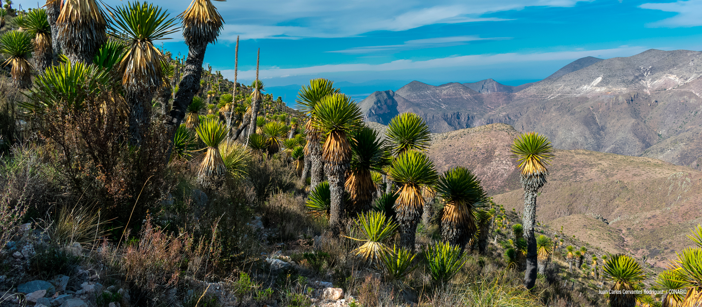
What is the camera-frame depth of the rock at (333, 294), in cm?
441.4
